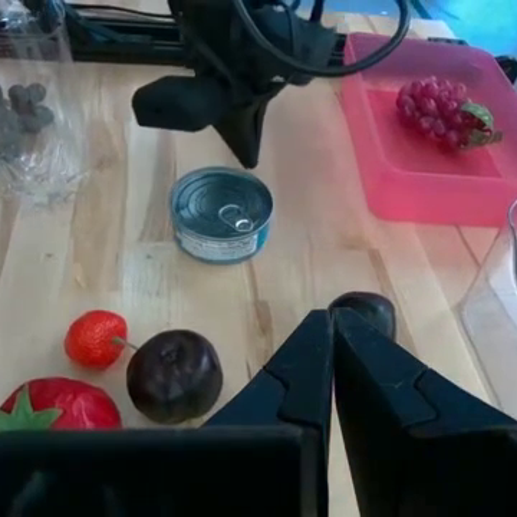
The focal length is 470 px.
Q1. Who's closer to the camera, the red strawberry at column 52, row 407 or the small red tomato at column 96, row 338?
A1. red strawberry

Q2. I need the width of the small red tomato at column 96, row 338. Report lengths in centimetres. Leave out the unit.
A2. 3.6

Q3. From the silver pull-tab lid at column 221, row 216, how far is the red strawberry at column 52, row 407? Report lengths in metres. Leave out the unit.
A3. 0.190

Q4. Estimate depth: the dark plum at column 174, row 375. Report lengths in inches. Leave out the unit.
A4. 10.6

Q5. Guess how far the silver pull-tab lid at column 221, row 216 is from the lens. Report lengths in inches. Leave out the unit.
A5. 14.9

